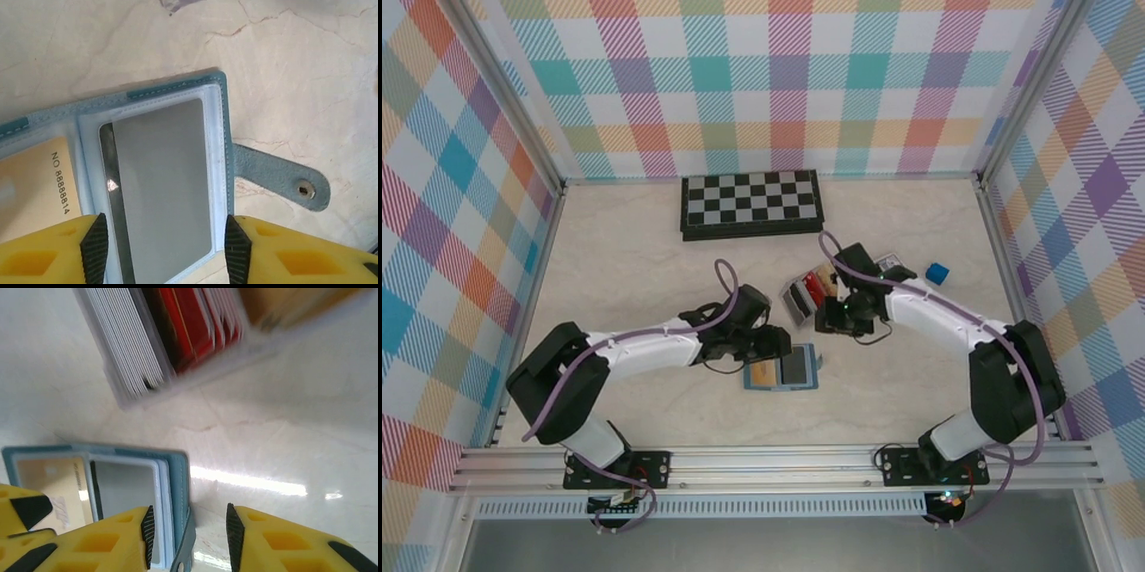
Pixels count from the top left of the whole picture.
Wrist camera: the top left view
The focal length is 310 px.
- camera depth of the card holder at pixel (161,168): 139 mm
- lateral gap to the card holder at pixel (161,168): Left 2 mm
